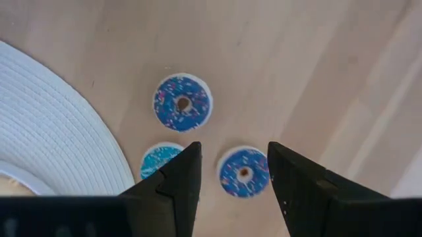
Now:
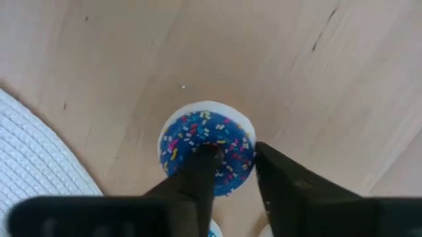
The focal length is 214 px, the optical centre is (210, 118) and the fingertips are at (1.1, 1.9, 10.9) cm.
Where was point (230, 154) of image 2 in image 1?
[195, 101]
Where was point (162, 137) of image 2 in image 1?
[156, 92]
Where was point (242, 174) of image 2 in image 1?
[203, 113]
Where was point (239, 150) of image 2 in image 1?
[200, 98]
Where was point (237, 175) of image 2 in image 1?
[200, 113]
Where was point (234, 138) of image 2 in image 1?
[195, 90]
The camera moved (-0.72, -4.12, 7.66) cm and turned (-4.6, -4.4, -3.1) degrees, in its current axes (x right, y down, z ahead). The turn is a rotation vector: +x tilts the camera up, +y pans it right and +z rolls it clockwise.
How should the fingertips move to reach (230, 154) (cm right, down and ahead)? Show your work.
Match in image 1: (195, 101)
Lens distortion: small
Corrected for the turn = (195, 101) rotated by (4.6, 4.4, 3.1) degrees = (213, 83)
Shift in y = 83 - 154 = -71 px
Pixels from centre = 83 - 118 = -35 px
Depth = (focal length × move down - pixels from centre × move ahead) / shift = (214 × (-4.12) - (-35) × 7.66) / (-71) = (-881.68 - (-268.1)) / (-71) = -613.58 / (-71) = 8.6 cm
Right of the camera = (x - centre x) × depth / focal length = (230 - 210) × 8.6 / 214 = 0.8 cm
Down from the camera = (y - centre y) × depth / focal length = (154 - 118) × 8.6 / 214 = 1.4 cm
Offset = (right, down, depth) - fingertips = (0.8, 1.4, 8.6) - (1.1, 1.9, 10.9) = (-0.3, -0.5, -2.3) cm
Between the fingers? maybe
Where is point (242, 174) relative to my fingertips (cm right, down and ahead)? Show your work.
Match in image 1: (203, 113)
Lens distortion: small
Corrected for the turn = (203, 113) rotated by (4.6, 4.4, 3.1) degrees = (220, 96)
Shift in y = 96 - 174 = -78 px
Pixels from centre = 96 - 118 = -22 px
Depth = (focal length × move down - pixels from centre × move ahead) / shift = (214 × (-4.12) - (-22) × 7.66) / (-78) = (-881.68 - (-168.52)) / (-78) = -713.16 / (-78) = 9.1 cm
Right of the camera = (x - centre x) × depth / focal length = (242 - 210) × 9.1 / 214 = 1.4 cm
Down from the camera = (y - centre y) × depth / focal length = (174 - 118) × 9.1 / 214 = 2.4 cm
Offset = (right, down, depth) - fingertips = (1.4, 2.4, 9.1) - (1.1, 1.9, 10.9) = (0.3, 0.5, -1.8) cm
Between the fingers? yes
